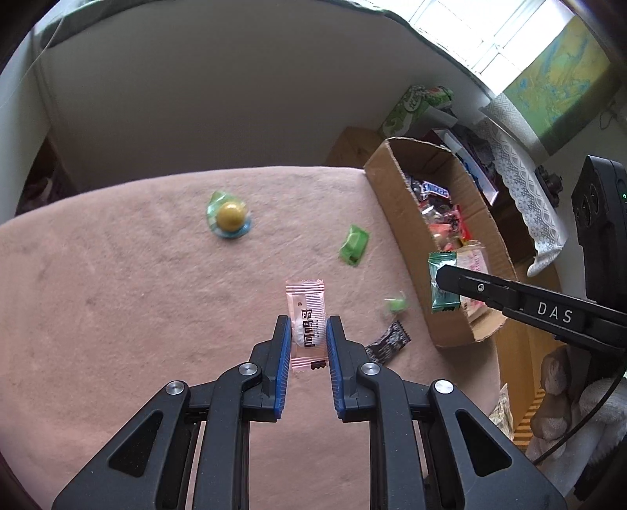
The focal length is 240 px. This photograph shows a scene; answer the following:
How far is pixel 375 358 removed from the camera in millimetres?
219

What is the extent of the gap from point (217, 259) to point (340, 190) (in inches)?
6.52

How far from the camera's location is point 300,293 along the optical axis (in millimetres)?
127

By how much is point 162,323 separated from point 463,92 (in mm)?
1136

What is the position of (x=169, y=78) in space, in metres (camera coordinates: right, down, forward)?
(-0.343, -0.449, 0.391)

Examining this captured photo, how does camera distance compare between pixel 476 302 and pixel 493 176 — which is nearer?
pixel 476 302

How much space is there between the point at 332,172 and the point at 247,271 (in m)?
0.169

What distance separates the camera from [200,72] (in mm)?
416

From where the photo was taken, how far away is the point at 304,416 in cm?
17.9

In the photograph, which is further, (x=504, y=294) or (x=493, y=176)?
(x=493, y=176)

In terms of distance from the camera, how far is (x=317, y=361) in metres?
0.122

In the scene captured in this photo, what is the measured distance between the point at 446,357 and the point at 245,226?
0.915 ft

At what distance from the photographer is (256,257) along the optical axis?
8.65 inches

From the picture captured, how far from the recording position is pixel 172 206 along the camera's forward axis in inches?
8.16

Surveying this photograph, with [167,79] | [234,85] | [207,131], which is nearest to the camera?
[167,79]

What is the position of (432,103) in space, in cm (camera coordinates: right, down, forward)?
(40.5, -51.7, 59.1)

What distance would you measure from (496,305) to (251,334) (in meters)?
0.184

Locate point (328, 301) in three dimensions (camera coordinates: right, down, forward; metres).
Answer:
(0.019, 0.038, 0.227)

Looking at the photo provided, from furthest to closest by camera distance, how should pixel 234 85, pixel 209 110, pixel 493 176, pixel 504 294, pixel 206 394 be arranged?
pixel 493 176
pixel 209 110
pixel 234 85
pixel 504 294
pixel 206 394

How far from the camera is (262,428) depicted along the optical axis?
16.4 centimetres

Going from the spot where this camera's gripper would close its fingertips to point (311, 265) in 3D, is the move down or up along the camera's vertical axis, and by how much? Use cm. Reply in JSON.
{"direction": "up", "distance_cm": 3.0}

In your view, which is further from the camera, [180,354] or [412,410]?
[180,354]

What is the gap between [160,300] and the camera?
176 mm

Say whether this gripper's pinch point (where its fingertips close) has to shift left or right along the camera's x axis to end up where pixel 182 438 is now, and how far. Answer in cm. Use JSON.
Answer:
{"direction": "left", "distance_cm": 3.8}

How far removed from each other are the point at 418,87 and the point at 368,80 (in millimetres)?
175

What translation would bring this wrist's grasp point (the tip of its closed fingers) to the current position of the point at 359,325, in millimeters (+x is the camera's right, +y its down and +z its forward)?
(50, 28, 98)

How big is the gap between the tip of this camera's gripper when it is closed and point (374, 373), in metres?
0.059
